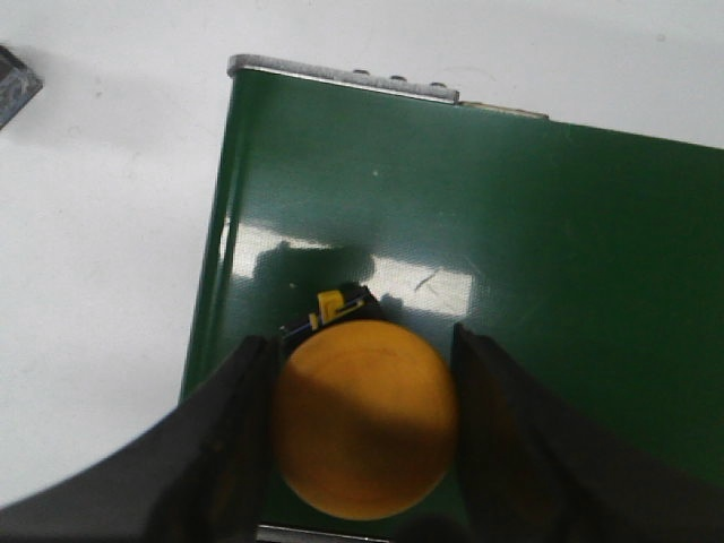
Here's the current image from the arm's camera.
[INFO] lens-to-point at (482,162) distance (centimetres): 19.7
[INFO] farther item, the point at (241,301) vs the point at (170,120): point at (170,120)
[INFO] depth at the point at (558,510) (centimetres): 7.2
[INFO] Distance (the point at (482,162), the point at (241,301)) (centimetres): 9.7
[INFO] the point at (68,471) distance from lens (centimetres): 25.0
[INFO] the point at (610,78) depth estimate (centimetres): 27.3
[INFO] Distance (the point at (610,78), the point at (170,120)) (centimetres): 21.2
